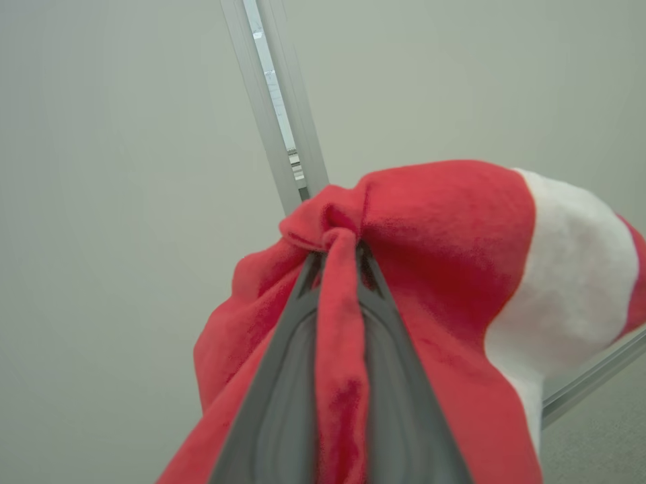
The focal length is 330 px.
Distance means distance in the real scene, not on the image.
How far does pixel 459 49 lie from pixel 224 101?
1.341 feet

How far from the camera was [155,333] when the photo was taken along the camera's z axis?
0.487 metres

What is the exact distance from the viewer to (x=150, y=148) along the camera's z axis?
445mm

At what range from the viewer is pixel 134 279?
1.533 feet

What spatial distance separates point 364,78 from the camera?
0.509 meters

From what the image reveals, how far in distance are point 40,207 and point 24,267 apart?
8.3cm

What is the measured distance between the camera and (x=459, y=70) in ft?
1.809

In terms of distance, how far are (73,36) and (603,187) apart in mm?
990

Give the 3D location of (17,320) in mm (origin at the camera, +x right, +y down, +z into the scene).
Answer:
(-408, 106, 434)

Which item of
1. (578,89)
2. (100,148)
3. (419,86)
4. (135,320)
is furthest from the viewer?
(578,89)

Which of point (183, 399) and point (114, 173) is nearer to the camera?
point (114, 173)

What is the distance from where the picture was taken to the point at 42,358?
45.0 cm

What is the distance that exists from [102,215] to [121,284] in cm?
9.9

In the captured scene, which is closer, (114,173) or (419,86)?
(114,173)

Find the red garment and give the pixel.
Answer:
(439, 229)

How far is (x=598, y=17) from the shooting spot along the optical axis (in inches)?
24.25

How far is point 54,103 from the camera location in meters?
0.405

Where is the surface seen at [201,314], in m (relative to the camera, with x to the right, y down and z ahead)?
(-0.182, 0.110, 0.501)
